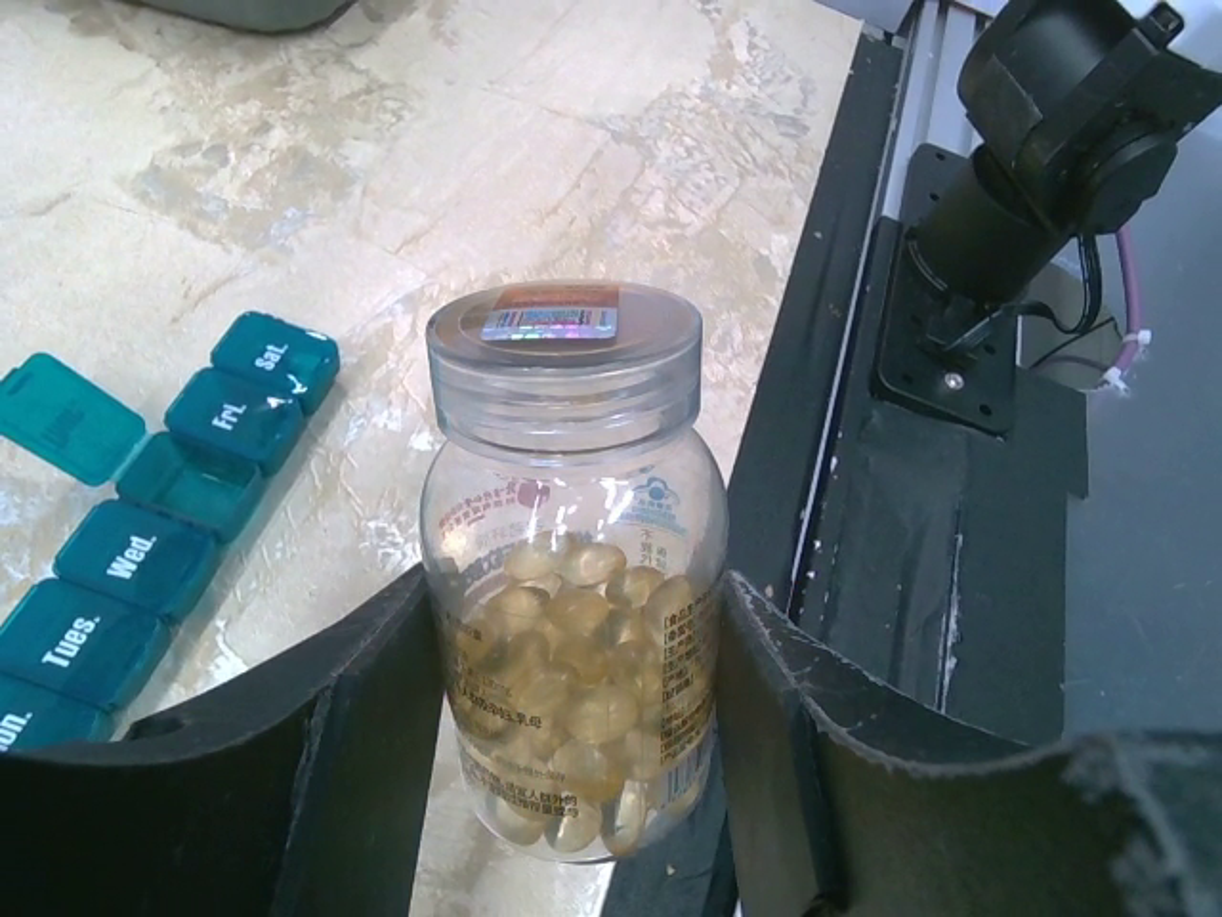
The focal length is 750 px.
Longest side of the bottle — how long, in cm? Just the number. 9.9
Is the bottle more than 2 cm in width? Yep
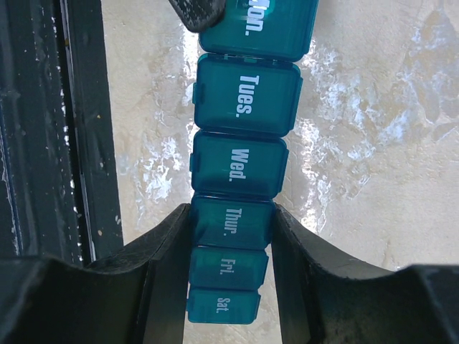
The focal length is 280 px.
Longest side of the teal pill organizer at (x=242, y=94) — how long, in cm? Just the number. 4.0
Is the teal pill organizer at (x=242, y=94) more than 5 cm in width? Nope
